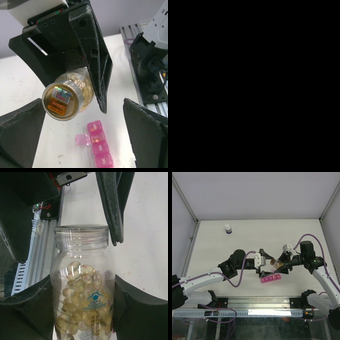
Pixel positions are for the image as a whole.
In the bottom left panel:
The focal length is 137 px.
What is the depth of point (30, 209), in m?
0.156
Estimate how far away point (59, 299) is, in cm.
9.4
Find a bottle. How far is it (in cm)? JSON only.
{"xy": [82, 259], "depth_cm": 8.8}
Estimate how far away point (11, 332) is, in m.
0.057
